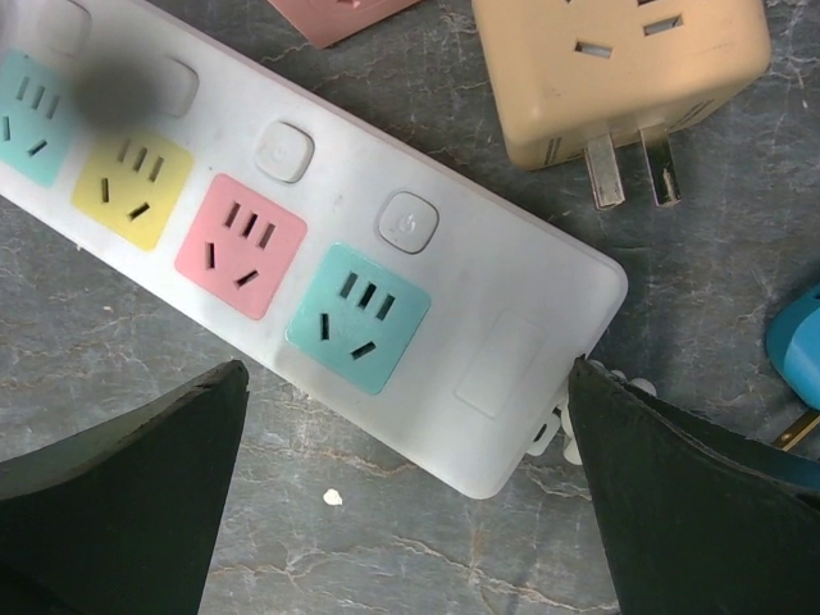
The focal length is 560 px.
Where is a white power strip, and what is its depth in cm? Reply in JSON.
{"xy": [385, 282], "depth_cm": 15.6}
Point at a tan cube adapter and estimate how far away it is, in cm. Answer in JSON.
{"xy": [611, 69], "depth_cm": 11.5}
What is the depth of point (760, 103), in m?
0.160
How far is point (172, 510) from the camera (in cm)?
10.4
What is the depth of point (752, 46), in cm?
11.1
